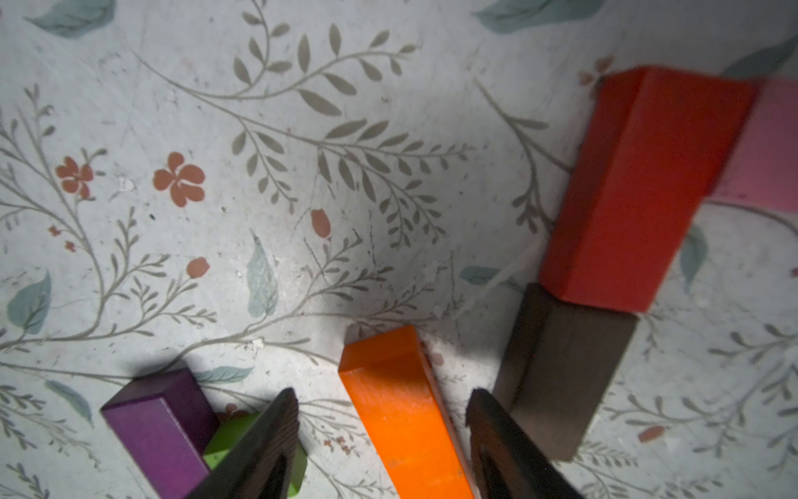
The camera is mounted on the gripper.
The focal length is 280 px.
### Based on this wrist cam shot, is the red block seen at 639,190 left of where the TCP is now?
nope

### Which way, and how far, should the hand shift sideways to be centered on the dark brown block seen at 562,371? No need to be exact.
6 centimetres right

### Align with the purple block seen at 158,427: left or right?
left

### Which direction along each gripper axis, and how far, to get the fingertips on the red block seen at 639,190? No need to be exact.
7 centimetres right / 7 centimetres up / 1 centimetre forward

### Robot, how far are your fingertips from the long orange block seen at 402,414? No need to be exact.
1 centimetre

